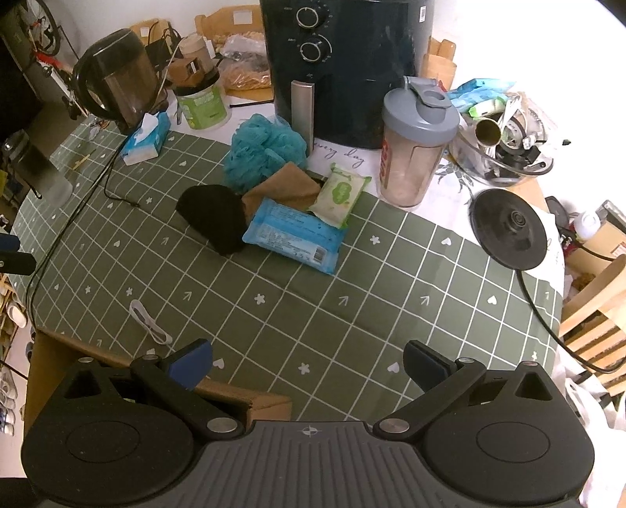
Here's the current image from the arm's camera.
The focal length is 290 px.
[INFO] viewer distance to the blue wipes pack at [288, 231]: 375 mm
[INFO] distance between the tan cloth at [290, 186] and the cardboard box at [249, 404]: 290 mm
[INFO] the cardboard box at [249, 404] depth: 165 mm
